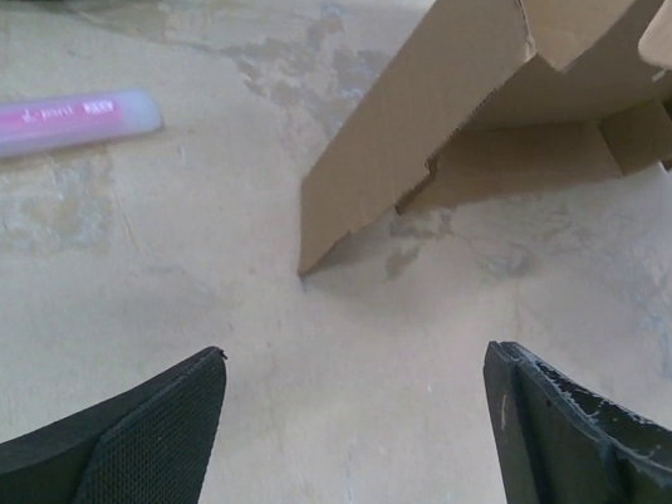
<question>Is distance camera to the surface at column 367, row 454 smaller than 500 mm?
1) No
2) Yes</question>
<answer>2) Yes</answer>
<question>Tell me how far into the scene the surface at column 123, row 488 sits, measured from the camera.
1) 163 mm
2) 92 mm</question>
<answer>2) 92 mm</answer>
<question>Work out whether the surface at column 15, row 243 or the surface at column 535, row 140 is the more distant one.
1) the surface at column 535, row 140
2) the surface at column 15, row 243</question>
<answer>1) the surface at column 535, row 140</answer>
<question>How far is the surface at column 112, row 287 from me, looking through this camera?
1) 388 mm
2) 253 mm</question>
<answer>2) 253 mm</answer>
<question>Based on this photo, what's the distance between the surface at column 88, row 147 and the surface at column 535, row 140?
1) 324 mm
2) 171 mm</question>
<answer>1) 324 mm</answer>
